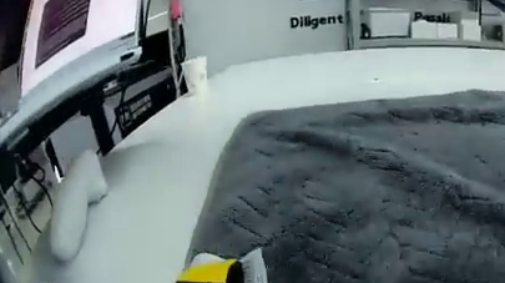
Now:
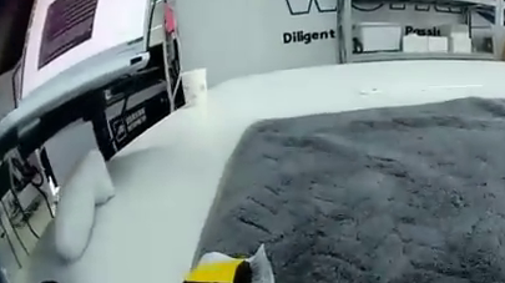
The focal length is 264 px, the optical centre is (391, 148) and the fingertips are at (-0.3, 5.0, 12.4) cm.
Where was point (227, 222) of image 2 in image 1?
[219, 223]
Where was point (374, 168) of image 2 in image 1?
[369, 166]
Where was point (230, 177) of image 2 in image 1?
[222, 174]
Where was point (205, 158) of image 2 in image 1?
[198, 153]
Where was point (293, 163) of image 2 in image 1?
[286, 160]
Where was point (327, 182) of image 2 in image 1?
[320, 180]
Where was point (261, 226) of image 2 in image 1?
[252, 229]
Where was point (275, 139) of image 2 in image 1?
[267, 133]
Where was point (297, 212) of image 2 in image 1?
[288, 213]
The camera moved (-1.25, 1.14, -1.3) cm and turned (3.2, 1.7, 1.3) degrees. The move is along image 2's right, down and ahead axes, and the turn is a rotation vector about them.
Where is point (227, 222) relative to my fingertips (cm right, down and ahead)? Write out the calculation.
Match in image 1: (219, 223)
Lens distortion: too large to triangulate
Depth by eye ~ 13.8 cm
Right of the camera ~ -10.3 cm
Down from the camera ~ 4.7 cm
Offset = (right, down, depth) - fingertips = (-10.3, 4.7, 13.8) - (-0.3, 5.0, 12.4) = (-10.0, -0.3, 1.4) cm
If I closed now, would that point be between the fingertips? no
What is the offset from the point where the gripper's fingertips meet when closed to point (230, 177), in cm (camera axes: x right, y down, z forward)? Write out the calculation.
Match in image 1: (222, 174)
Lens distortion: too large to triangulate
Depth by eye ~ 19.0 cm
Right of the camera ~ -13.5 cm
Down from the camera ~ 2.4 cm
Offset = (right, down, depth) - fingertips = (-13.5, 2.4, 19.0) - (-0.3, 5.0, 12.4) = (-13.2, -2.6, 6.6) cm
If I closed now, would that point be between the fingertips? no
